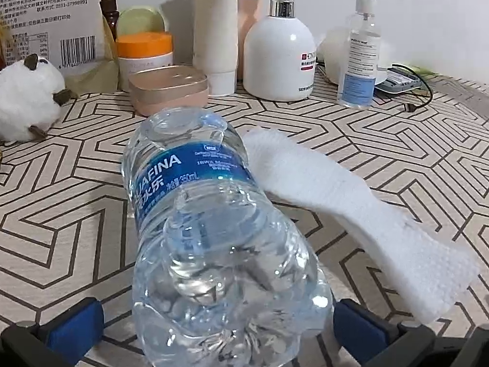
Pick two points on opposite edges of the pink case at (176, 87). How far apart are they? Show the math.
Actual size ≈ 7.3 cm
Edges: (129, 96), (207, 82)
Size in the image = √((207 - 129)² + (96 - 82)²) = 79 px
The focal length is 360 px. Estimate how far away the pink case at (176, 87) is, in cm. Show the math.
Depth = focal length × actual size / size in the image = 360 × 7.3 / 79 = 33.3 cm
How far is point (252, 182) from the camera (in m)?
0.143
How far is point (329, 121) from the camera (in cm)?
31.3
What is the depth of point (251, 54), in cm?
32.6
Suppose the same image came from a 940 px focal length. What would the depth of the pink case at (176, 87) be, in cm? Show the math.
Depth = focal length × actual size / size in the image = 940 × 7.3 / 79 = 86.9 cm
